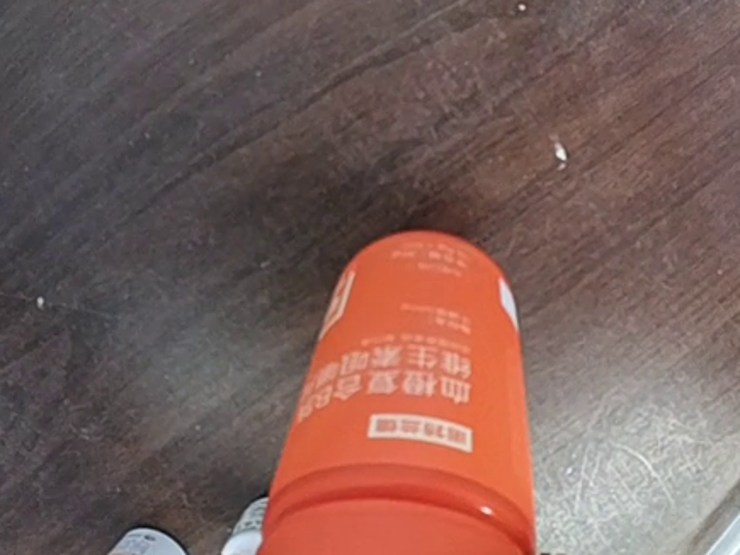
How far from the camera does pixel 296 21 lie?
18.6cm

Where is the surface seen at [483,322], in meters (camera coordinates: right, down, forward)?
(0.025, 0.010, 0.123)

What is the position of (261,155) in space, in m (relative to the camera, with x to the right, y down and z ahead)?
(-0.037, -0.041, 0.190)

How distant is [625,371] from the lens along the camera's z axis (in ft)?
0.621

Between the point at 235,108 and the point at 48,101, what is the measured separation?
80 millimetres

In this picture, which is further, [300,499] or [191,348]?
[191,348]

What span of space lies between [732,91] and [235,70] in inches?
7.21

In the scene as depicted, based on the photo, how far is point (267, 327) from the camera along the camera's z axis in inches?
7.67

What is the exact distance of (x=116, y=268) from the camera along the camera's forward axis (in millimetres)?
196

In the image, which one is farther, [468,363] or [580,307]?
[580,307]

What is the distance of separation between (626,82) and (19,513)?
30.3cm

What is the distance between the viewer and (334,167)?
0.189 m

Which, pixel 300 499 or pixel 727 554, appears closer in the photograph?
pixel 300 499

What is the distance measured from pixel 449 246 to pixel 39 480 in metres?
0.196

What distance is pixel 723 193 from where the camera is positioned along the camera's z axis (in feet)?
0.597

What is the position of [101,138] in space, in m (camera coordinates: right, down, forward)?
(-0.100, -0.052, 0.193)

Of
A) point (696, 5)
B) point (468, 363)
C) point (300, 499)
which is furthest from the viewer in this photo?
point (696, 5)

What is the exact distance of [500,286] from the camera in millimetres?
144

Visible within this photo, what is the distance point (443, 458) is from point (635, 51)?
6.54 inches

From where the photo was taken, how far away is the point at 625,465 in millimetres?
192

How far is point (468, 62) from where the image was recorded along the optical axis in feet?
0.604

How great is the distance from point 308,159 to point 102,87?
8.6 cm

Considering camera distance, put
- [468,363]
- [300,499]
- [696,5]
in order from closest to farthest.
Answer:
[300,499]
[468,363]
[696,5]
